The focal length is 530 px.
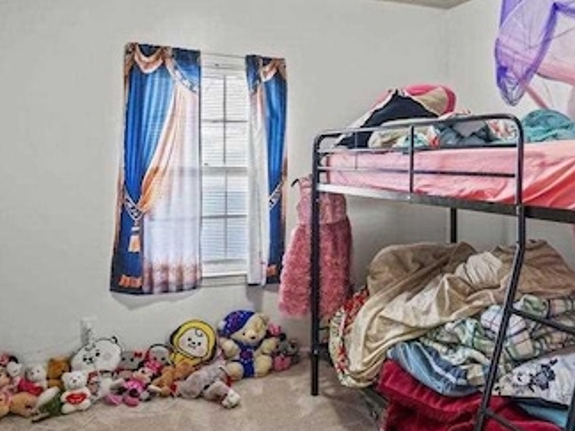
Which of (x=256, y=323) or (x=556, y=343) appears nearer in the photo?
(x=556, y=343)

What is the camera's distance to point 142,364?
11.0 ft

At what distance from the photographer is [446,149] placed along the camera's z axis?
81.9 inches

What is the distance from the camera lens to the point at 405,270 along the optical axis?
9.18ft

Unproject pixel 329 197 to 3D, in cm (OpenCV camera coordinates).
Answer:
(26, -11, 317)

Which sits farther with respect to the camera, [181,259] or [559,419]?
[181,259]

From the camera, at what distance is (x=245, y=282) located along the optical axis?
3669 mm

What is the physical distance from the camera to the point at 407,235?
4.03 meters

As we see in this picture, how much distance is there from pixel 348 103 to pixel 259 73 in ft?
2.35

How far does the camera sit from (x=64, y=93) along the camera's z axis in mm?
3254

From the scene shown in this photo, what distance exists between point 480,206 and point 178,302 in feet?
7.37

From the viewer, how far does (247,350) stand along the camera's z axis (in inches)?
137

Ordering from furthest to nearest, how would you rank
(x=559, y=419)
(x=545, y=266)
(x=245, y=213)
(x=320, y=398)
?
(x=245, y=213) > (x=320, y=398) > (x=545, y=266) > (x=559, y=419)

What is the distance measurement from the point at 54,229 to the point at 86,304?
494 mm

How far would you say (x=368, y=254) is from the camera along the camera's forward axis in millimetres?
3947

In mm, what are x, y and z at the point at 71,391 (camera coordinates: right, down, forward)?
(-1171, 955, 3069)

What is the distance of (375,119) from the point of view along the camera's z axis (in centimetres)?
285

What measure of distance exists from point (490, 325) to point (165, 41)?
2.61 m

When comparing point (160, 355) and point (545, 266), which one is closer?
point (545, 266)

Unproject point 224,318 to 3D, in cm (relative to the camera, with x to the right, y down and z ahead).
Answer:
(-41, 68, 361)

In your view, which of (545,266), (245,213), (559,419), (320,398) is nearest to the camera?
(559,419)

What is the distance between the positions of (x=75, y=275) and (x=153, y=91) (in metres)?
1.23

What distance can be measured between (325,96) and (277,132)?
1.57 feet
